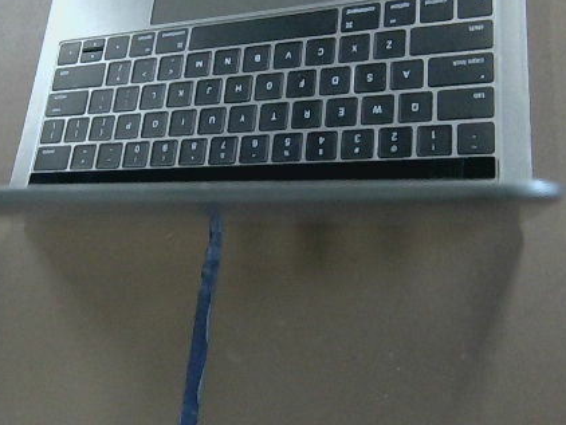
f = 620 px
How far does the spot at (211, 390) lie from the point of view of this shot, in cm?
The spot at (211, 390) sits about 31.6 cm away.
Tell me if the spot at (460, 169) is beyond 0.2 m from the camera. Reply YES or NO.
YES
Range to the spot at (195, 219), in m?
Maybe 0.346 m.
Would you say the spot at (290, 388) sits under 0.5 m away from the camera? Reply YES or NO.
YES
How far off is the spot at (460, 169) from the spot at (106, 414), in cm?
Straight line: 22.1 cm.
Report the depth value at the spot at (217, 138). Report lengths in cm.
34.5 cm, roughly.
